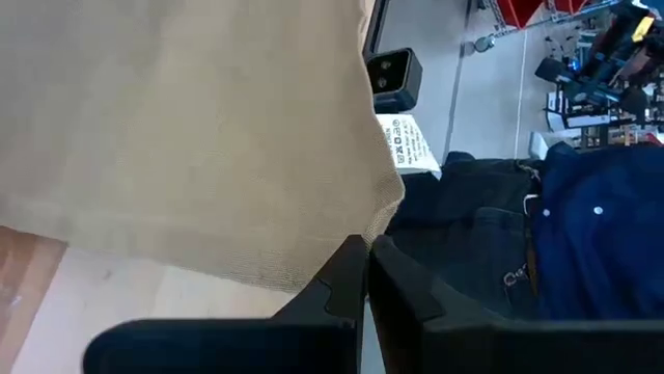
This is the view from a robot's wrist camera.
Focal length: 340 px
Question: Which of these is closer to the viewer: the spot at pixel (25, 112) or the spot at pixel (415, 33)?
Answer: The spot at pixel (25, 112).

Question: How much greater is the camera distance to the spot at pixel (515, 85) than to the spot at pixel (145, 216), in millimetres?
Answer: Roughly 3521 millimeters.

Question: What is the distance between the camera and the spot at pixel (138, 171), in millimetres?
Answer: Roughly 164 millimeters.

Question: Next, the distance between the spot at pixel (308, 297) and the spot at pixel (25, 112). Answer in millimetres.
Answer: Roughly 151 millimeters.

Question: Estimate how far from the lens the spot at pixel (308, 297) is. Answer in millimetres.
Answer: Roughly 65 millimeters.

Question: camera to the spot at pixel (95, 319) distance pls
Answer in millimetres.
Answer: Roughly 157 millimeters.

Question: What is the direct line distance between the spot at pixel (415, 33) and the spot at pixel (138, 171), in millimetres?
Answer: Roughly 2234 millimeters.

